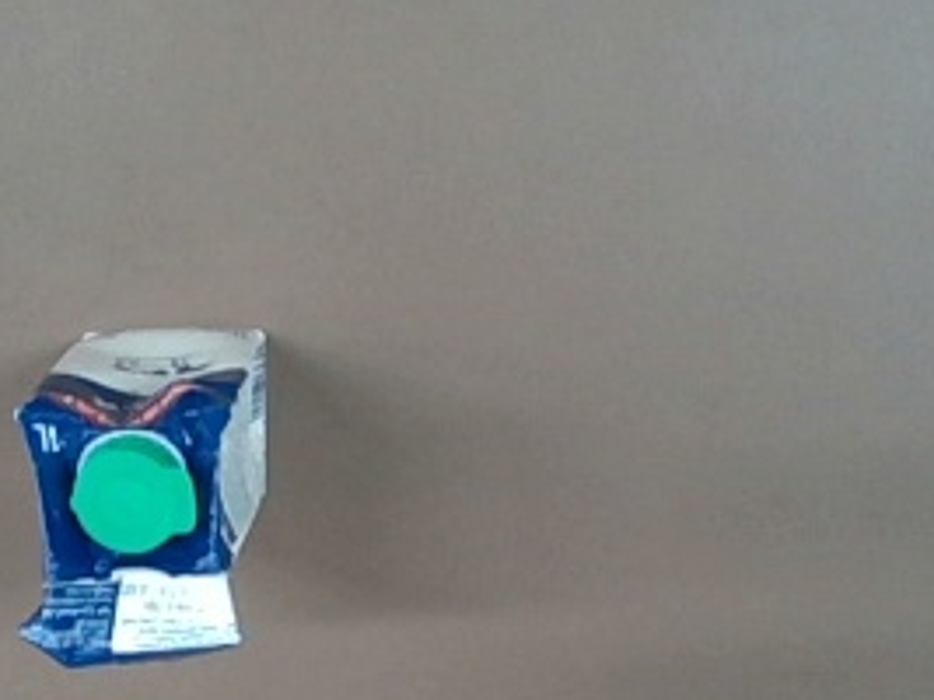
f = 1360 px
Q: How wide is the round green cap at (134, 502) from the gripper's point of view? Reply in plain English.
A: I'd say 34 millimetres.
